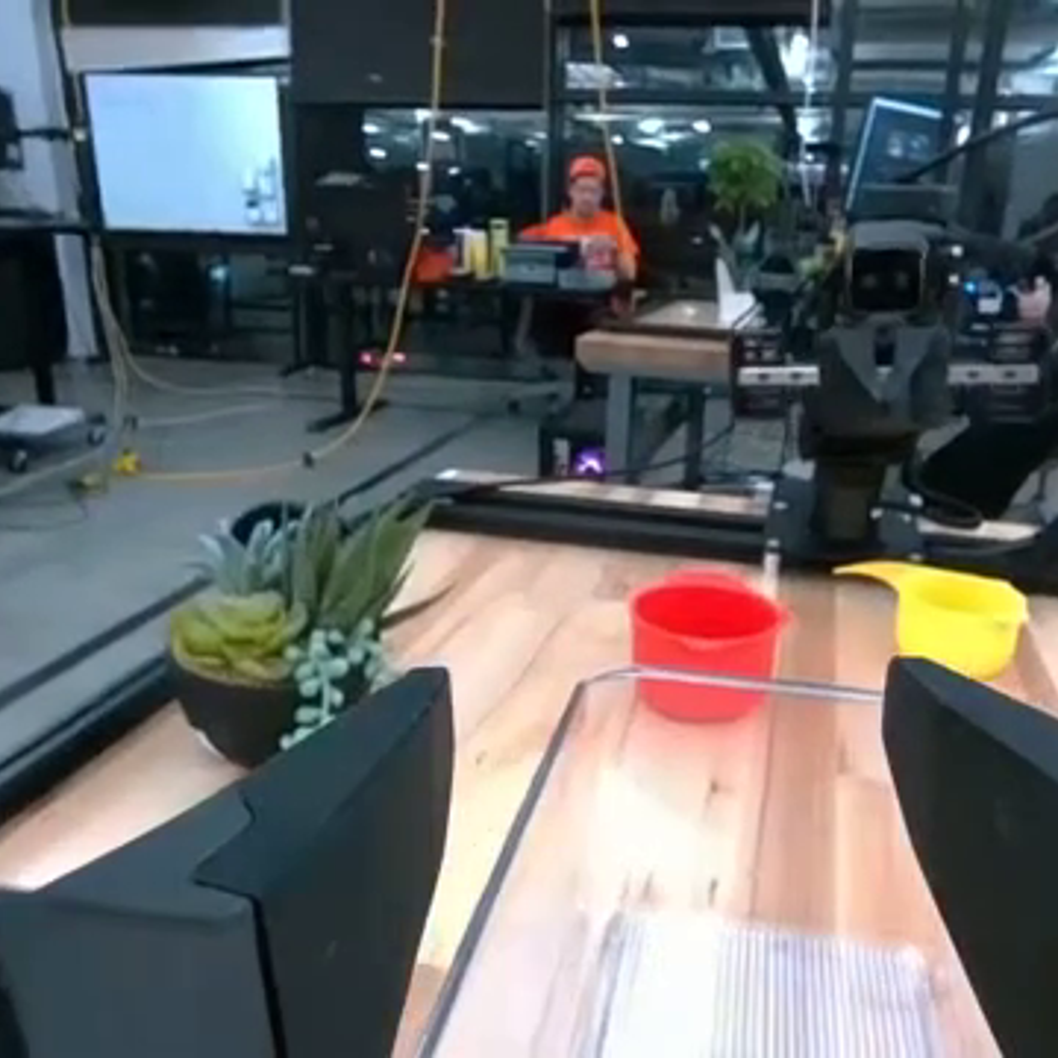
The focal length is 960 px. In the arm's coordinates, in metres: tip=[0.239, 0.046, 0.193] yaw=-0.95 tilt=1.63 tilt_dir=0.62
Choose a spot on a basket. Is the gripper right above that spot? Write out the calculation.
Basket: pixel (692, 880)
Spot straight below the gripper: below the image
Gap right in the image ≈ 0.045 m
Gap up in the image ≈ 0.237 m
Image right, in the arm's axes = (cos(yaw), sin(yaw)) = (cos(-0.95), sin(-0.95)) = (0.582, -0.813)
Image up, in the arm's axes = (-sin(yaw), cos(yaw)) = (0.813, 0.582)
Move = gap right * image right + gap up * image up = 0.045 * (0.582, -0.813) + 0.237 * (0.813, 0.582) = (0.219, 0.101) m
New position = tip + move = (0.239, 0.046) + (0.219, 0.101) = (0.458, 0.147) m
Length of the move = sqrt(0.219^2 + 0.101^2) = 0.241 m
Lined up (within 0.02 m)? 0.241 >= 0.02, so no
